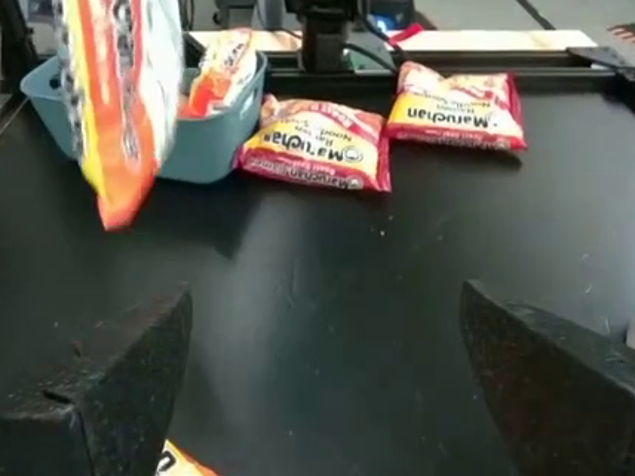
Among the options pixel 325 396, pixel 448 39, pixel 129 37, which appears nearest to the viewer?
pixel 129 37

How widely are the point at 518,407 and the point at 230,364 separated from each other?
247mm

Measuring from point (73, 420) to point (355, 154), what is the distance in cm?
39.6

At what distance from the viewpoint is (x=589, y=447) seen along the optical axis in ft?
0.234

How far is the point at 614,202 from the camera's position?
442mm

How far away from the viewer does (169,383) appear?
90 millimetres

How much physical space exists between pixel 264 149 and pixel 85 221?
16.6cm

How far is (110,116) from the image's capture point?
0.180 m

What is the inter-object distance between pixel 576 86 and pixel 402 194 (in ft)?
1.048

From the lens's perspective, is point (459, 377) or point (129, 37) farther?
point (459, 377)

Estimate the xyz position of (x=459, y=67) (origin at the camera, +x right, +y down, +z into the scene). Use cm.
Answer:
(17.5, -21.2, 60.5)

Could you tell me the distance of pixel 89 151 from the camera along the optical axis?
6.95 inches

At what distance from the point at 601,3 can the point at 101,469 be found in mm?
3948

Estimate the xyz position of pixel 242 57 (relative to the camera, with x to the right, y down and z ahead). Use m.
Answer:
(-0.065, -0.158, 0.415)

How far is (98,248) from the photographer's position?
1.242ft

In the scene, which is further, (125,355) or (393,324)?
(393,324)

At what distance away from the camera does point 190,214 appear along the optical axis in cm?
41.0

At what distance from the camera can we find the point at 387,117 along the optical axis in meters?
0.532

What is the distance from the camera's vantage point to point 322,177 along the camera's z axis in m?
0.430

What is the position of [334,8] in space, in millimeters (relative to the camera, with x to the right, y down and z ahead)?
(18, -253, 528)

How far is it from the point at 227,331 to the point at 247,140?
0.190 m

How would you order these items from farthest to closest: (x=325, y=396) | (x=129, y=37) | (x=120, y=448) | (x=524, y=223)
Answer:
(x=524, y=223) → (x=325, y=396) → (x=129, y=37) → (x=120, y=448)
